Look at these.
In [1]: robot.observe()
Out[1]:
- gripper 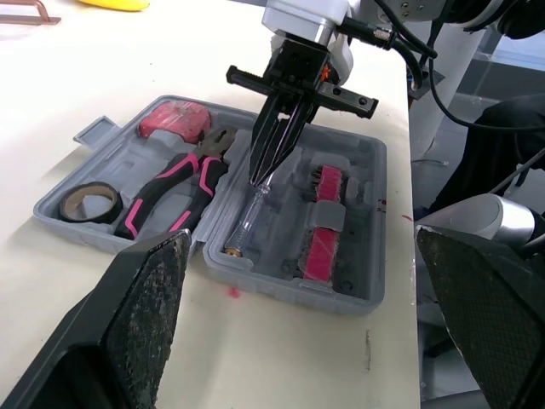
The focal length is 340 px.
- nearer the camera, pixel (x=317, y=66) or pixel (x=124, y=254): Pixel (x=124, y=254).
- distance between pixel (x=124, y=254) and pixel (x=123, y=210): 18.4 cm.
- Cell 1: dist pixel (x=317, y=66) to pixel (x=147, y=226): 15.7 cm.
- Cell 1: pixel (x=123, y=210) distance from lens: 24.1 cm.
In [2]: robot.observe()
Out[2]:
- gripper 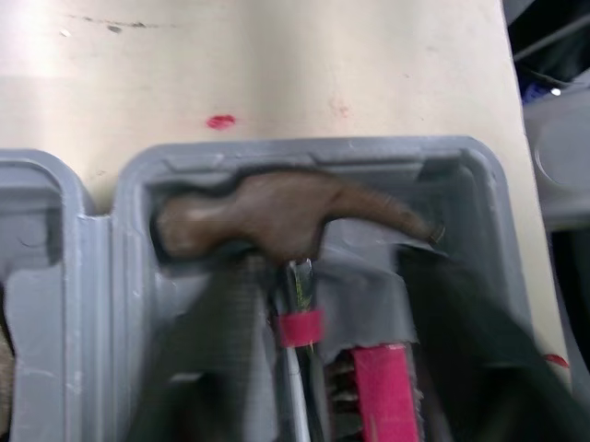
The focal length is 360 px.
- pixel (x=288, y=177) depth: 10.2 cm.
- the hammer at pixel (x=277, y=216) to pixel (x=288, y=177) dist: 1.2 cm.
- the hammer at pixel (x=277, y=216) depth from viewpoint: 10.3 cm.
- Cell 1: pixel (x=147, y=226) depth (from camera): 23.2 cm.
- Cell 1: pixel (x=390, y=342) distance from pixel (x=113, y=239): 18.6 cm.
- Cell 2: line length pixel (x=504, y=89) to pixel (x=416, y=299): 11.1 cm.
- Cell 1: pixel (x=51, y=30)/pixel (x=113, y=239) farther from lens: Pixel (x=51, y=30).
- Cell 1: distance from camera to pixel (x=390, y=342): 20.4 cm.
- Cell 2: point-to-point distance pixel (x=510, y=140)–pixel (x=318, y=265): 9.6 cm.
